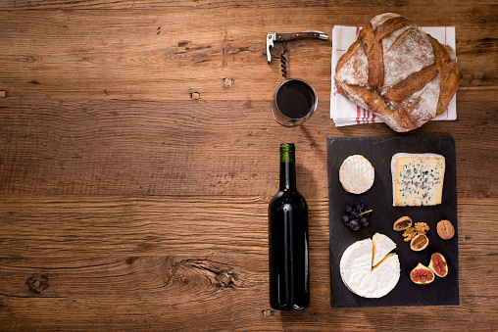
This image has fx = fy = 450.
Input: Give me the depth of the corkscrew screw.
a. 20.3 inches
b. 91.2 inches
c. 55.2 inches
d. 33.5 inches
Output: d. 33.5 inches
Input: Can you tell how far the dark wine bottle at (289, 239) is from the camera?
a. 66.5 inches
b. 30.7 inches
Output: b. 30.7 inches
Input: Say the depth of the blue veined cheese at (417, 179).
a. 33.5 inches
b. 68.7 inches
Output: a. 33.5 inches
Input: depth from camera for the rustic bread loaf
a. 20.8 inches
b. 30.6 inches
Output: b. 30.6 inches
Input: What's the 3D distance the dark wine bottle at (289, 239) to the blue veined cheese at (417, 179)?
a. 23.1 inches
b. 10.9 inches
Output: b. 10.9 inches
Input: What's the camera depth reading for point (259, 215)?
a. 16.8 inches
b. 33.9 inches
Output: b. 33.9 inches
